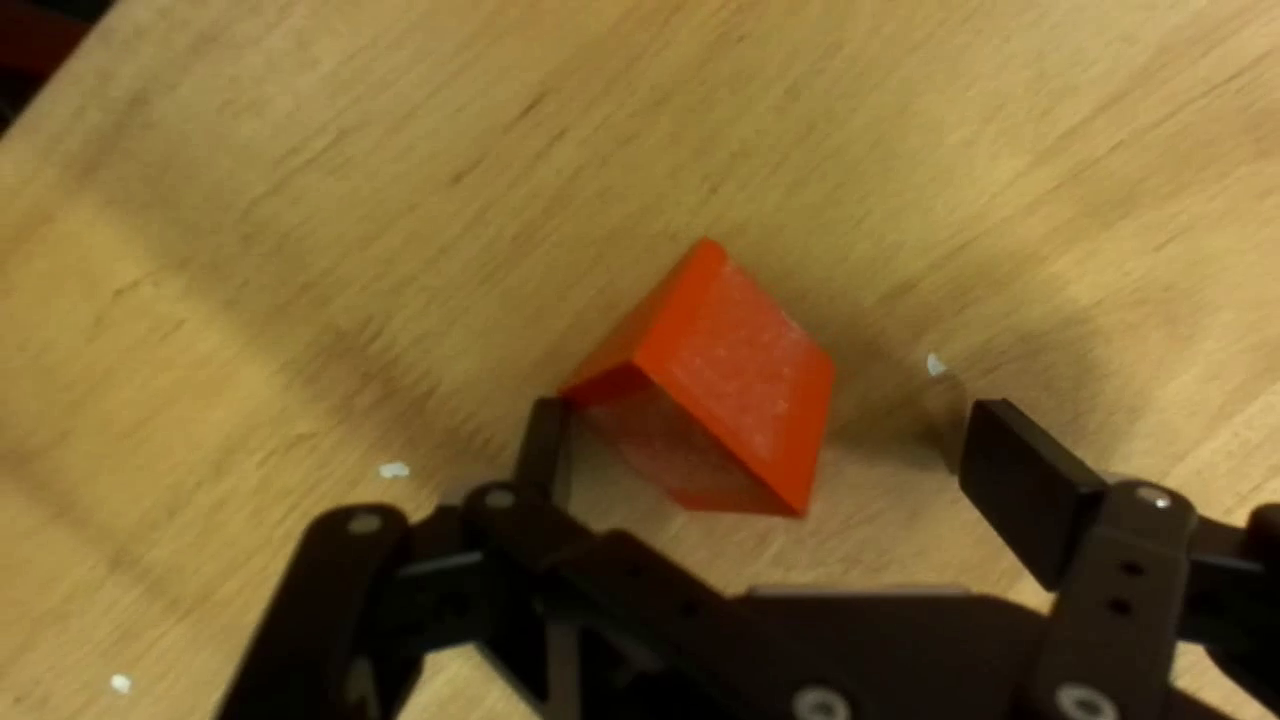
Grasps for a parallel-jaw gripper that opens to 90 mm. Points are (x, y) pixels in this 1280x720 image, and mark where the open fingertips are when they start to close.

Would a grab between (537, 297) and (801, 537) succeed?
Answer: Yes

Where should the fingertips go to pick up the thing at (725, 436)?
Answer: [[593, 203], [811, 540]]

